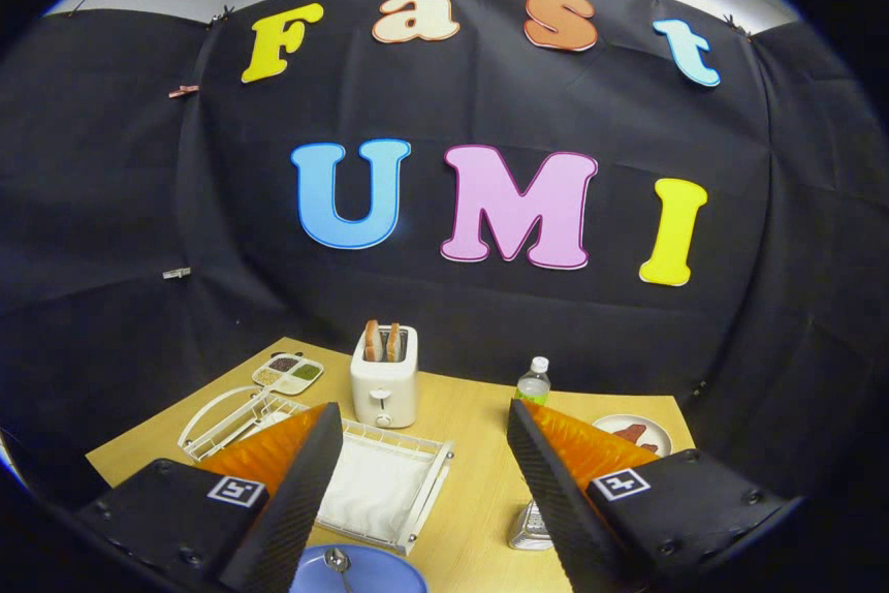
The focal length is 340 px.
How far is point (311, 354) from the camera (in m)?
0.853
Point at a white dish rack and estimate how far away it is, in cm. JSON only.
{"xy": [392, 466], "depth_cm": 49.8}
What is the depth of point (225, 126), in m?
0.834
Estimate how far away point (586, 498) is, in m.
0.065
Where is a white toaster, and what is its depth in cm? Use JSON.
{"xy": [383, 380], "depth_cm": 55.7}
